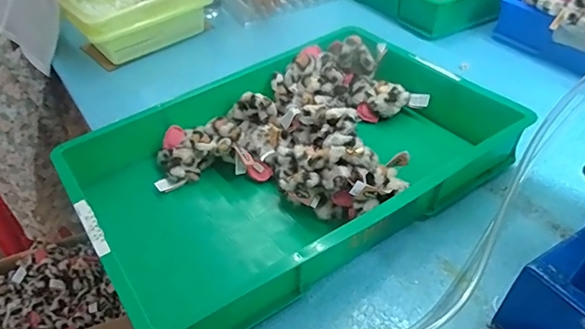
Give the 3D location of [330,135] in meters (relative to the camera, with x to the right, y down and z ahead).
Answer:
(0.050, -0.038, 0.615)

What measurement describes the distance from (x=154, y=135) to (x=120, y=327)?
51.9 centimetres

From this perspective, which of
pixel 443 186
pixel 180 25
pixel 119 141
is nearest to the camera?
pixel 443 186

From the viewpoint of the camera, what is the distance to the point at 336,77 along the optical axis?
74.6 centimetres

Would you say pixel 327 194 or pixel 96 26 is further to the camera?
pixel 96 26

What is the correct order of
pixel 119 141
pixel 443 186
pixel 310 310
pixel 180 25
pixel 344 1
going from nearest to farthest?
pixel 310 310, pixel 443 186, pixel 119 141, pixel 180 25, pixel 344 1

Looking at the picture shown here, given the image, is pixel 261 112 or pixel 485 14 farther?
pixel 485 14

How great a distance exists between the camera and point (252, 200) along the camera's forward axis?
0.638 metres

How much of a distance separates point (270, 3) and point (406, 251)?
2.362 feet

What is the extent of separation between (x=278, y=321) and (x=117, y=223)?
268mm

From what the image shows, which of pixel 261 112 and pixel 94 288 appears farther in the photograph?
pixel 94 288

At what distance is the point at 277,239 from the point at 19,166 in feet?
2.687

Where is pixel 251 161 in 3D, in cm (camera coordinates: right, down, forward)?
(-6.0, -0.4, 64.5)

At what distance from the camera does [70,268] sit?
104.2cm

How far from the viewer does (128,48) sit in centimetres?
94.1

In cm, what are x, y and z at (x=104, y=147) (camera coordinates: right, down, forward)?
(-27.9, -2.5, 65.0)

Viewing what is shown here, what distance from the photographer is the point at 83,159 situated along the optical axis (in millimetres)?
635

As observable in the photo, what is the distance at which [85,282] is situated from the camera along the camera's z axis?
1029mm

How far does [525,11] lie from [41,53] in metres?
1.001

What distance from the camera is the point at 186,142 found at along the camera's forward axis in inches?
26.10

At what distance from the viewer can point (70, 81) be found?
1.002 metres

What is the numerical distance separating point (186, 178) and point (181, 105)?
12.5cm

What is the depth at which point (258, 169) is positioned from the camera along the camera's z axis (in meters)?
0.646
